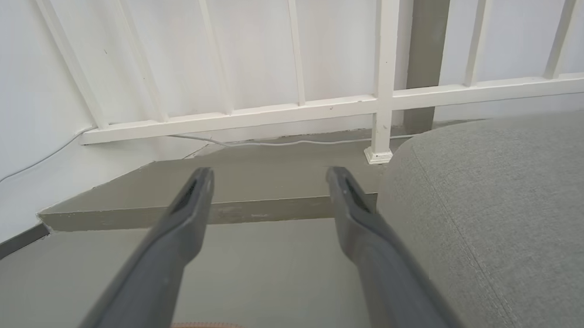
<question>Could you estimate how far the spot at pixel column 332, row 249 is from the camera?</question>
<answer>66.9 cm.</answer>
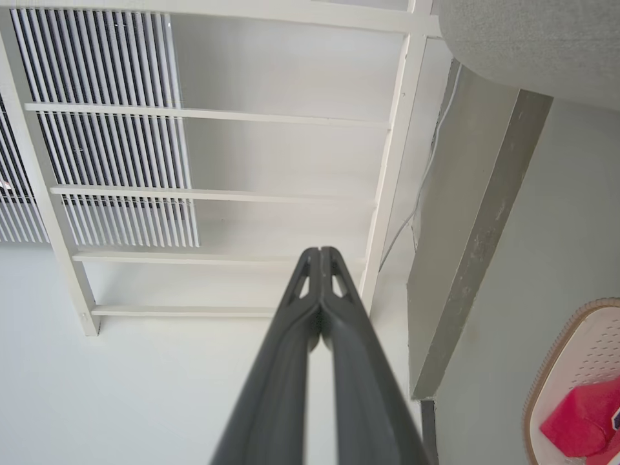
<question>Could you estimate how far the spot at pixel column 199, row 432 is from the camera?</question>
<answer>92.4 cm.</answer>
